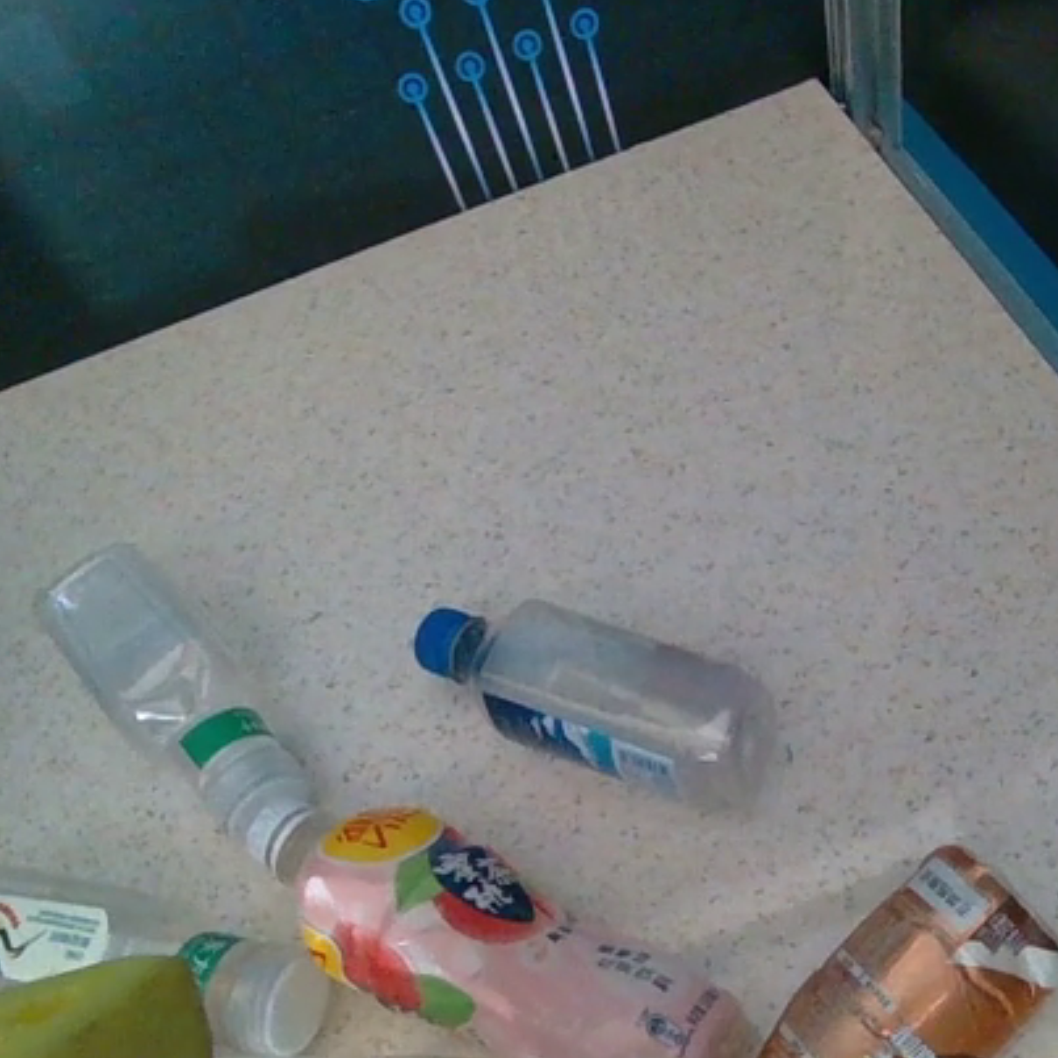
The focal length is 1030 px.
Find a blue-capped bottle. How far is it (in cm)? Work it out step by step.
Location: (673, 720)
Endpoints: (570, 759), (616, 628)
Span in the image = √((616 − 570)² + (759 − 628)²) = 139 px
True span ≈ 5.6 cm
Distance = focal length × true span ÷ span in the image = 1030 × 5.6 ÷ 139 = 41.5 cm
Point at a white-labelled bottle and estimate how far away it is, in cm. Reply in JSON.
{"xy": [14, 922], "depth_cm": 39.3}
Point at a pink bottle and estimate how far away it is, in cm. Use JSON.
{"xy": [423, 922], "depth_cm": 35.8}
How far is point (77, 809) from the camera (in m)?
0.49
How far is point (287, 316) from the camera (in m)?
0.66
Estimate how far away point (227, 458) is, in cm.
59.7
